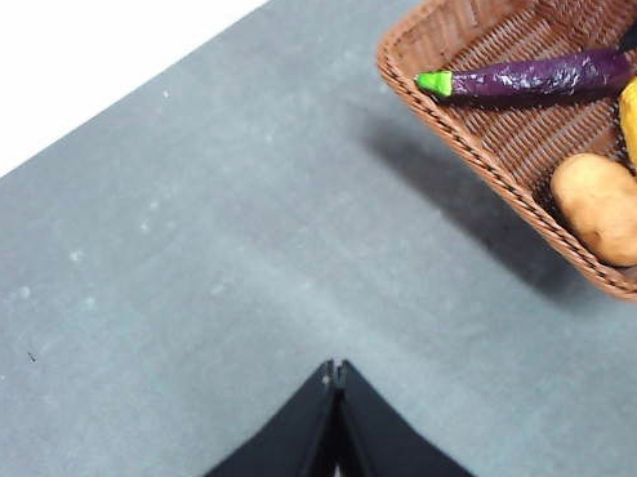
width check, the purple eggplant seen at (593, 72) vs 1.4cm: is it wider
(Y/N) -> Y
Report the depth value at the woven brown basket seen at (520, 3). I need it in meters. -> The range from the camera to the woven brown basket seen at (520, 3) is 0.532m.
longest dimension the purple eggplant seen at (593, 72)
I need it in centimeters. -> At full length, the purple eggplant seen at (593, 72) measures close to 16.3cm.
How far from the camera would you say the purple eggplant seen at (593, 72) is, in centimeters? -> The camera is separated from the purple eggplant seen at (593, 72) by 47.7cm.
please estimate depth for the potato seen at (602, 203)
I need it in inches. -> The potato seen at (602, 203) sits 16.5in from the camera.
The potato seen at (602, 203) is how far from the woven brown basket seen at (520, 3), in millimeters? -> The potato seen at (602, 203) lies at a distance from the woven brown basket seen at (520, 3) of about 224mm.
